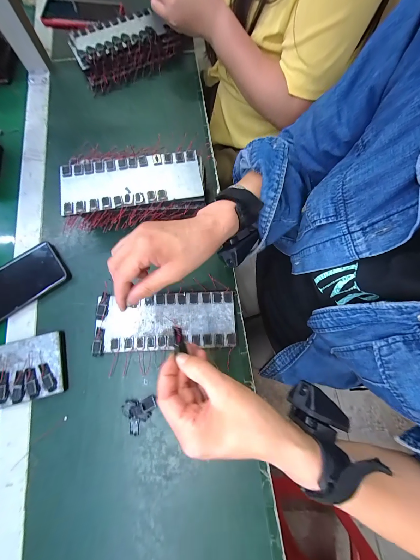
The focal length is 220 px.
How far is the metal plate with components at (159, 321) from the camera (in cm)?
31.8
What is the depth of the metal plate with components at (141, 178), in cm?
31.6
